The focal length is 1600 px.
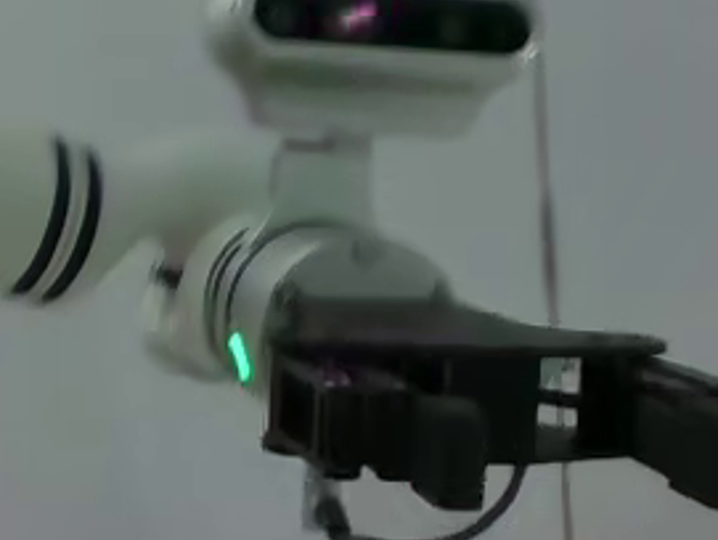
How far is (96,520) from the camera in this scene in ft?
2.72

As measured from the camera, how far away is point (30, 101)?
0.79m

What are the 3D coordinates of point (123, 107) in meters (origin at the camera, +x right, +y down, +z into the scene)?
(-0.117, -0.081, 0.791)

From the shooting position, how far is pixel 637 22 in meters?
0.78

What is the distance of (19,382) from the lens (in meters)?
0.82

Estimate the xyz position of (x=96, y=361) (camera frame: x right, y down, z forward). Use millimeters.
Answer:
(-134, 47, 815)

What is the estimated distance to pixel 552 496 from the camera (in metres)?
0.83

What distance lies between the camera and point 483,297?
2.657 ft

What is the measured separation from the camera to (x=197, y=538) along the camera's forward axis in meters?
0.83

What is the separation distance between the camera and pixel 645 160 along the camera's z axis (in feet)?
2.61

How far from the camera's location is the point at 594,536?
0.83 m

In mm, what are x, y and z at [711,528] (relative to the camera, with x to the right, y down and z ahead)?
(180, 132, 833)

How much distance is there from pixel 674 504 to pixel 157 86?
33.8 centimetres
